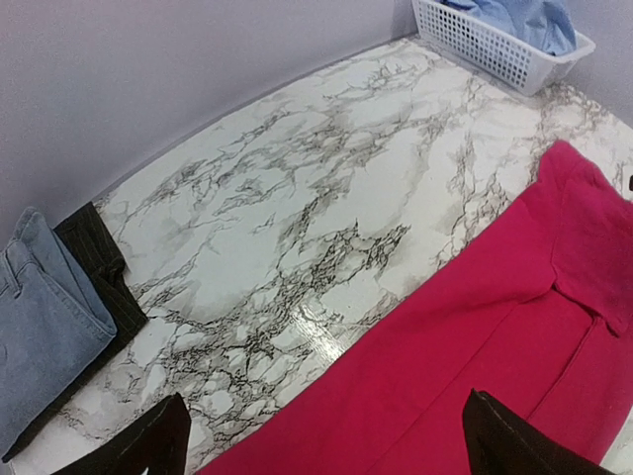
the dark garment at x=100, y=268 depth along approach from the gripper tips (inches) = 8
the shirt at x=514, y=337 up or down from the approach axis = down
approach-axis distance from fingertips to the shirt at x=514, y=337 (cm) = 15
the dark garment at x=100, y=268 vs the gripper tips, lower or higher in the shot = higher
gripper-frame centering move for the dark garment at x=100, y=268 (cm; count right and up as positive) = [-24, -7]
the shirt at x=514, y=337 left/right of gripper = right
